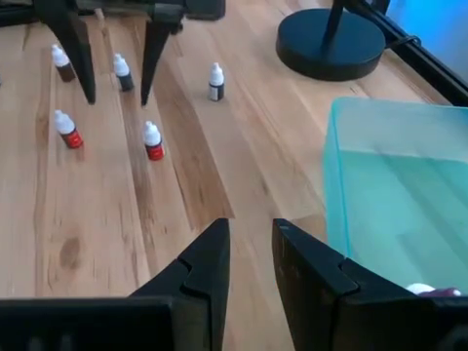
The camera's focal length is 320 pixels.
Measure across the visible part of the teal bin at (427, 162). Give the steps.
Actual span ≈ 16.8 cm
Opposite edges: (427, 104), (427, 284)
Span in pixels = 284 − 104 = 180 px
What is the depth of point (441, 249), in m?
0.288
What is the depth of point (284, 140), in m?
0.365
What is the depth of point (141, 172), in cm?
33.8
